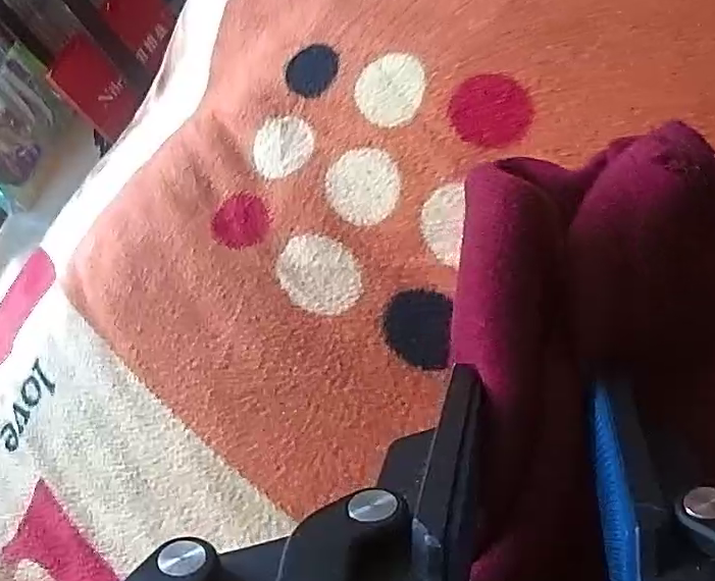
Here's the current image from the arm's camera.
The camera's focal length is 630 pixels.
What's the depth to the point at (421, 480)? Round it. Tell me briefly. The point at (421, 480) lies at roughly 9 centimetres from the camera.
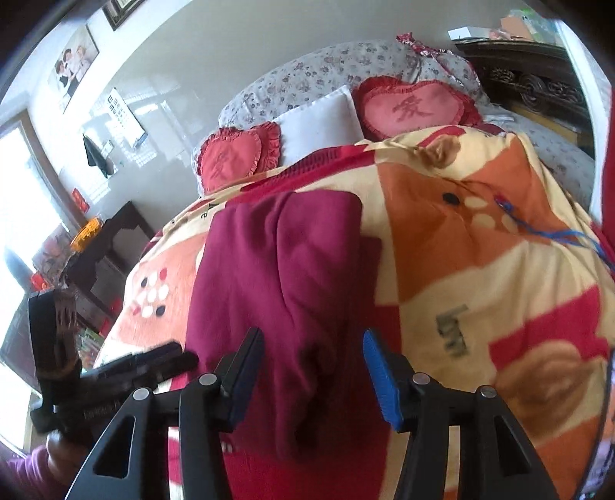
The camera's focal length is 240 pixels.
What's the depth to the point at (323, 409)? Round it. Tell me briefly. The point at (323, 409) lies at roughly 16 centimetres from the camera.
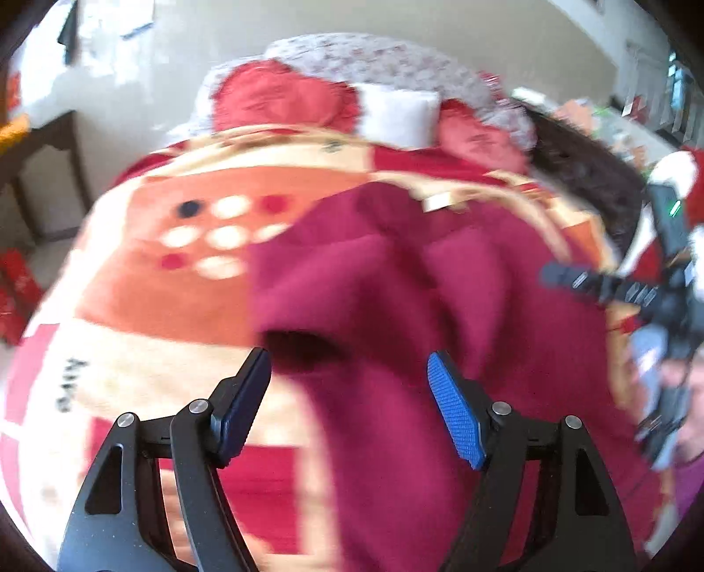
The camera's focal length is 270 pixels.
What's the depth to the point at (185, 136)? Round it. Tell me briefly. The point at (185, 136) lies at roughly 72 centimetres from the camera.
